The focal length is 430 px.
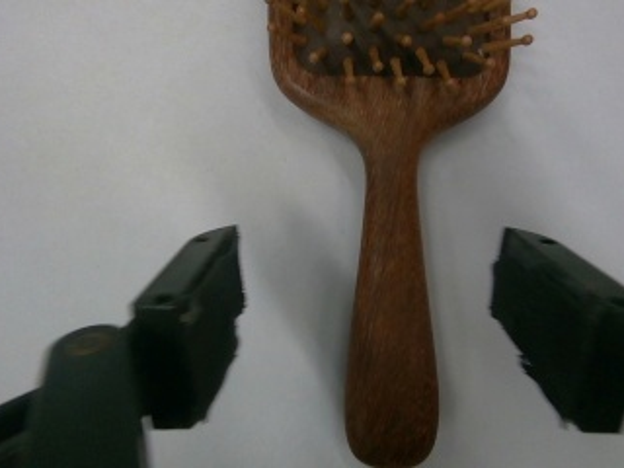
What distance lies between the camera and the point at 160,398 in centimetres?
7.0

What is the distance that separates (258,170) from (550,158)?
0.105m

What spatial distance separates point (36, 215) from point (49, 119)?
34 mm

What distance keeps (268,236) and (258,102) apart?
0.157 ft

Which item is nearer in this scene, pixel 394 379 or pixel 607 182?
pixel 394 379

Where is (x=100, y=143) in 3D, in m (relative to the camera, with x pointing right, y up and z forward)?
(-0.074, 0.032, 0.149)

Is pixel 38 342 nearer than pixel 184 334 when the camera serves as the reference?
No

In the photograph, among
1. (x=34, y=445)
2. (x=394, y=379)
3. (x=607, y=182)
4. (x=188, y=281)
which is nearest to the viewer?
(x=34, y=445)

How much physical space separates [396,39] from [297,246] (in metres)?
0.074

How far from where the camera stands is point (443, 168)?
5.88 inches

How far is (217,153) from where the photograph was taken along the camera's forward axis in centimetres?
14.9

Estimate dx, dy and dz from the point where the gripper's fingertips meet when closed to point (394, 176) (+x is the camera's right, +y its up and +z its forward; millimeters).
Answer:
(14, 25, 23)

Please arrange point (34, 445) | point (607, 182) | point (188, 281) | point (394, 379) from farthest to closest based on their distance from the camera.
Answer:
point (607, 182) → point (394, 379) → point (188, 281) → point (34, 445)

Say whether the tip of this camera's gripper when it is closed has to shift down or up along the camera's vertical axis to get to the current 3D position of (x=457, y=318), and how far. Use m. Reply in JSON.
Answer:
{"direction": "down", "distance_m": 0.023}

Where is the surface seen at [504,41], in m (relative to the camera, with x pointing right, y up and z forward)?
(0.062, 0.062, 0.133)

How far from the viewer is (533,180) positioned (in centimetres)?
14.9

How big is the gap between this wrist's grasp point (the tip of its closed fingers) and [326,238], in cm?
3.6

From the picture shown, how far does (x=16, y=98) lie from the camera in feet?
0.493

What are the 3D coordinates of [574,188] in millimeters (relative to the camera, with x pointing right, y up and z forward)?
(94, 17, 149)

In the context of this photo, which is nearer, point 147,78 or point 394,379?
point 394,379

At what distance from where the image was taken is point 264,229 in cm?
14.7

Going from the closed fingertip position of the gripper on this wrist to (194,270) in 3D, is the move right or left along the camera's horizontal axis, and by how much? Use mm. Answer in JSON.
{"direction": "left", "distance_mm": 34}

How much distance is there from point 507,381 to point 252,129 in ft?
0.408

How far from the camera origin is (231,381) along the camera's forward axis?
0.470ft

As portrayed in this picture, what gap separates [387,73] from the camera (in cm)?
13.5

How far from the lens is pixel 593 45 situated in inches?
6.03

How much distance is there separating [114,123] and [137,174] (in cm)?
2.0
